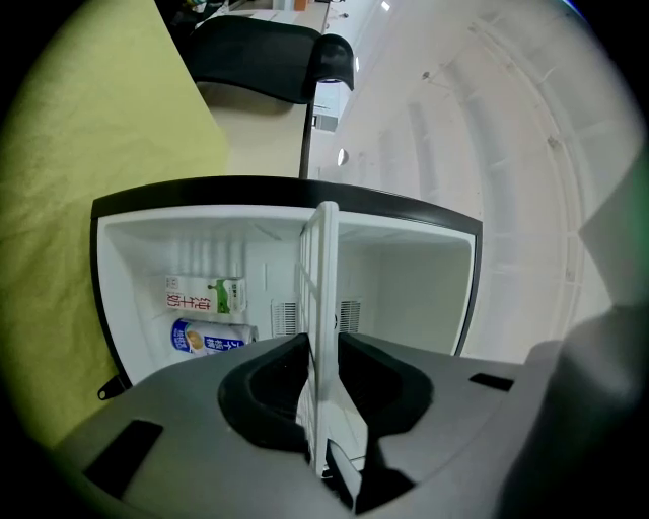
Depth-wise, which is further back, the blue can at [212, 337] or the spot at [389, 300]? the spot at [389, 300]
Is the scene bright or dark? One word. Bright
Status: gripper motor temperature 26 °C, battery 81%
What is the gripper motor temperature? The gripper motor temperature is 26 °C.
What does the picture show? A gripper is positioned over an open, divided white container with a carton and a can in its left section.
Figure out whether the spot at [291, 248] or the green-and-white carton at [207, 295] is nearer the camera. the green-and-white carton at [207, 295]
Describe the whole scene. A wide-angle view looks down into an open white container with a dark rim, split by a white divider. A carton and a can lie in the left section, while the right section looks empty. Yellow-green fabric is on the left, a black chair is at the top, and a pale, shiny floor is on the right.
